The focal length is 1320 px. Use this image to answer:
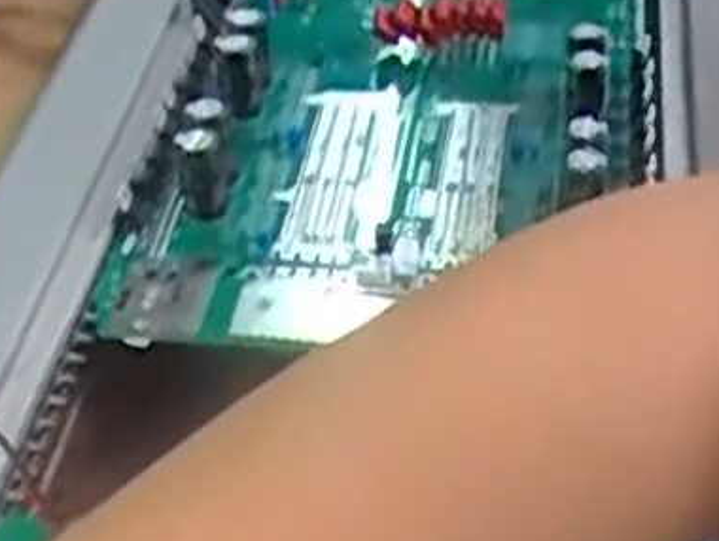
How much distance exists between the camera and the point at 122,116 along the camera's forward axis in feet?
1.60

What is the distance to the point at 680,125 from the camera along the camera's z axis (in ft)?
1.57

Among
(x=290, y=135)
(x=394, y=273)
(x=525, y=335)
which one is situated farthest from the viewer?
(x=290, y=135)

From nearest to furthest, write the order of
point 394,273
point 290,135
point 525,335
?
point 525,335, point 394,273, point 290,135

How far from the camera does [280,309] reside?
0.43 m

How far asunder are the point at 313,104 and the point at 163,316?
0.391 feet

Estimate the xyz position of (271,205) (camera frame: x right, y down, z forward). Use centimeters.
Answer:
(-3.0, -2.3, 47.0)

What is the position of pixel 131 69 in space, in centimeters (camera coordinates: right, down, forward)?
(-8.6, -7.6, 51.7)

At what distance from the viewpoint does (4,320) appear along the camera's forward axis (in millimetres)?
429

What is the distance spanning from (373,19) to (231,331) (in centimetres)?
16.8

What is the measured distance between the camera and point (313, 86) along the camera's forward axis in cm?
52.0

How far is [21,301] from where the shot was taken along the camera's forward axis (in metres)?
0.43

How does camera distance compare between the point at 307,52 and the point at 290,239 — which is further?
the point at 307,52

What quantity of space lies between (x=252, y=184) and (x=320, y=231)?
0.04 meters

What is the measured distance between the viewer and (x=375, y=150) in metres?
0.50

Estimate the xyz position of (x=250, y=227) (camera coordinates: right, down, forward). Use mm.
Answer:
(-37, -14, 462)

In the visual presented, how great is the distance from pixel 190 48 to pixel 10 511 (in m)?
0.21

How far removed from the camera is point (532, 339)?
0.26 m

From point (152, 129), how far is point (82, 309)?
0.08 meters

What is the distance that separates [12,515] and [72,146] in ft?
0.51

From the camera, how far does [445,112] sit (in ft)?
1.71

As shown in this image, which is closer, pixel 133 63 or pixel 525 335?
pixel 525 335

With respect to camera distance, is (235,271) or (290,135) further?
(290,135)
